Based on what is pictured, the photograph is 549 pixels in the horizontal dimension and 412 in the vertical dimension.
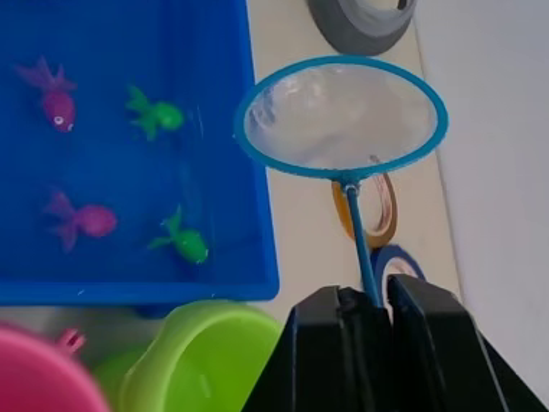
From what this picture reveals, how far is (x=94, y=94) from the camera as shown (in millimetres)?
324

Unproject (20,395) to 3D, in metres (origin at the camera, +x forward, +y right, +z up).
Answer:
(0.217, -0.096, -0.072)

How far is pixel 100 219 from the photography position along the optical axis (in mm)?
304

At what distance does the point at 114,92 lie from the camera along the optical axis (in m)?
0.334

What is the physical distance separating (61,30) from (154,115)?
6.5cm

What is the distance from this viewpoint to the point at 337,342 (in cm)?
6.9

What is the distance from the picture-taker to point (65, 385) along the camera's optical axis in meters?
0.210

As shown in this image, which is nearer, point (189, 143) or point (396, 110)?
point (396, 110)

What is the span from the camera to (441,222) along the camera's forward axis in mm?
611

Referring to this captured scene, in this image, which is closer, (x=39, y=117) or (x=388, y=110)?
(x=388, y=110)

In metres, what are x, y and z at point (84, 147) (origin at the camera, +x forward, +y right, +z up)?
(0.312, -0.099, 0.030)

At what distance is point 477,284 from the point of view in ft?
2.089

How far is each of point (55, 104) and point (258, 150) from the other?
0.494 ft

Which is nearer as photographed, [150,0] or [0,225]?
[0,225]

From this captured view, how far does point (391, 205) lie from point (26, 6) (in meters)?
0.352

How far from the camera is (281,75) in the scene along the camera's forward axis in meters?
0.221

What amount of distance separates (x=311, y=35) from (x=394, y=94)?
33.9 centimetres

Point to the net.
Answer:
(340, 117)
